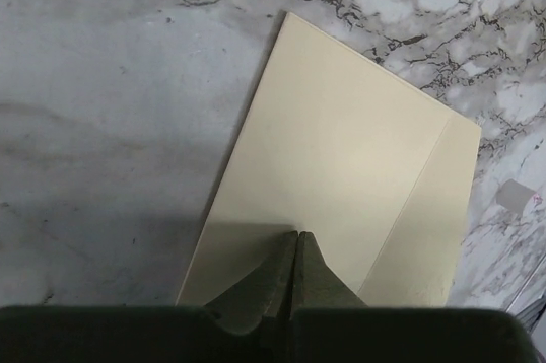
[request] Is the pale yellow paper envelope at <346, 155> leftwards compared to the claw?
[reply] nope
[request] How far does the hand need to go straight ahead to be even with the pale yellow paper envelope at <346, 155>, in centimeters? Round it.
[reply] 2 cm
